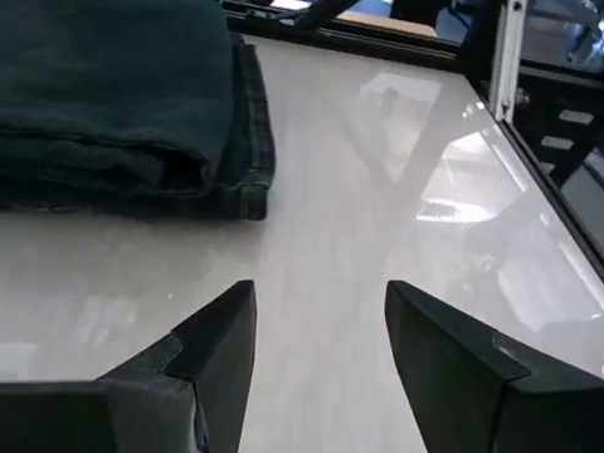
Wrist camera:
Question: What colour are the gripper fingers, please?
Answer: Black.

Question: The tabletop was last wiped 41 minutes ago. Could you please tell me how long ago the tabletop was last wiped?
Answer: The tabletop was last wiped 41 minutes ago.

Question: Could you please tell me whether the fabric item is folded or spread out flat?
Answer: The fabric item is folded.

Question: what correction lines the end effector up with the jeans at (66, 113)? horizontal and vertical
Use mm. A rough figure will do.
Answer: Left by 129 millimeters; up by 39 millimeters.

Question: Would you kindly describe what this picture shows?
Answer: A folded piece of dark denim lies on a shiny white surface, with two black gripper fingers in the foreground and a dark frame along the far edges.

